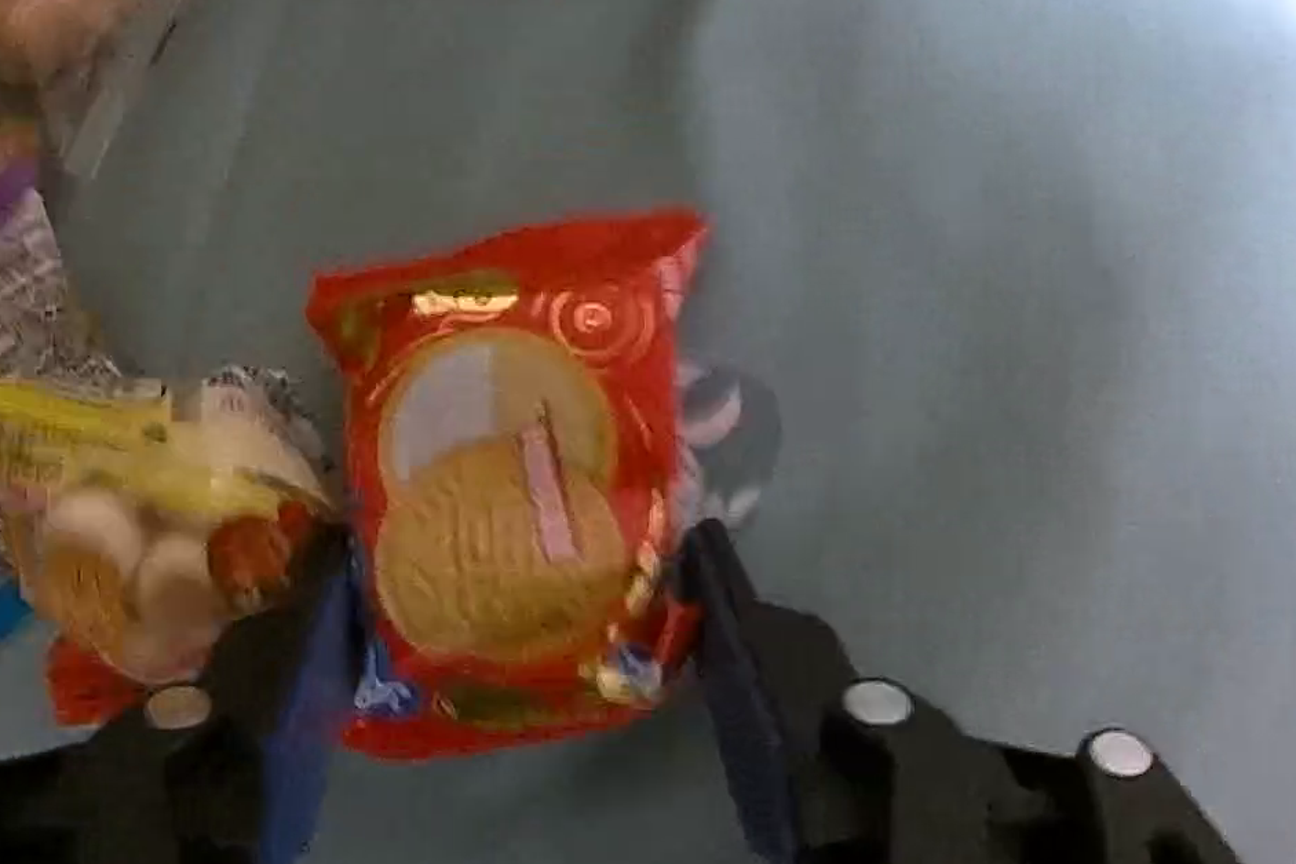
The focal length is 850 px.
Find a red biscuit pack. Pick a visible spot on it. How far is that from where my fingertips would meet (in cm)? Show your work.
Where the fingertips would meet: at (535, 564), depth ≈ 12.9 cm
Red biscuit pack: at (514, 371), depth ≈ 10.4 cm
Forward = object depth − fingertip depth = 10.4 − 12.9 = -2.5 cm
Right of the fingertips ≈ -0.3 cm
Down from the fingertips ≈ -3.2 cm
Total distance = √(forward² + right² + down²) = √((-2.5)² + (-0.3)² + (-3.2)²) = 4.1 cm
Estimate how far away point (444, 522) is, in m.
0.100
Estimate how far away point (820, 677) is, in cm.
8.0
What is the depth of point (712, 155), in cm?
13.9
